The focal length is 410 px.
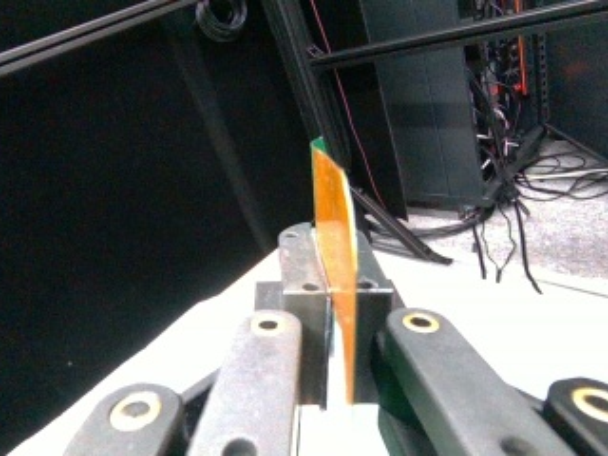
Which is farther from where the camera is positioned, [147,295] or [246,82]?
[246,82]

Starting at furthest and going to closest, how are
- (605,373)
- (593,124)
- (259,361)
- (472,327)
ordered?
(593,124) > (472,327) > (605,373) > (259,361)

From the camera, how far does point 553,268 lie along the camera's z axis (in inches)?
50.91

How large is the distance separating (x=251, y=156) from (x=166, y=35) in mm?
442

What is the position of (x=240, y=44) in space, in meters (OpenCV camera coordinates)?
(-0.199, -0.568, 1.266)

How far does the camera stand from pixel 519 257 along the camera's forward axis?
1.382m

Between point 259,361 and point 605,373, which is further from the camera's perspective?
point 605,373

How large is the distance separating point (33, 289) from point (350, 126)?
3.581 feet

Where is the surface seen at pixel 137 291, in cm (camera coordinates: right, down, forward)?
(-48.1, 18.4, 116.2)

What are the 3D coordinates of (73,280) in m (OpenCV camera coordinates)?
(-0.599, 0.136, 1.032)

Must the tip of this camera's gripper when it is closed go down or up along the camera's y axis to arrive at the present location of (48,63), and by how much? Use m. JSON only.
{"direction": "up", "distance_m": 0.387}

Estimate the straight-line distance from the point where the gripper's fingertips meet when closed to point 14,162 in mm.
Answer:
1042

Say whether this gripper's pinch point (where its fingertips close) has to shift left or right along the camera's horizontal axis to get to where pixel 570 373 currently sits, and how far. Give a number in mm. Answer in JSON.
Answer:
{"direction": "right", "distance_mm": 180}

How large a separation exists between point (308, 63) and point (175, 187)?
21.96 inches

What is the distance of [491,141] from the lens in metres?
1.561

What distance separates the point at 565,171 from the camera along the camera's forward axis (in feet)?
5.561

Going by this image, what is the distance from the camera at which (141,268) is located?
1.160 meters

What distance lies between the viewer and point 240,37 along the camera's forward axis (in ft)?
4.137

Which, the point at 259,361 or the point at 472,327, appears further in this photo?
the point at 472,327

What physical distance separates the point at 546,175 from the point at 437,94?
2.113 ft

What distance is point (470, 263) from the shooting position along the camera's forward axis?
142.7 cm

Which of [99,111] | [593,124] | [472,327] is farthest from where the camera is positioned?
[593,124]

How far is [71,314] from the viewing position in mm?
1044

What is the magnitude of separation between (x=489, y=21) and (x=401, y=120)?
26.43 inches

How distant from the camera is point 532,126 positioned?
6.167 ft

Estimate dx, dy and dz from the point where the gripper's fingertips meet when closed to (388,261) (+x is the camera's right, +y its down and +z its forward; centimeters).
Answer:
(9.2, 2.9, 36.1)

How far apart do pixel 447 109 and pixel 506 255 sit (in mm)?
532
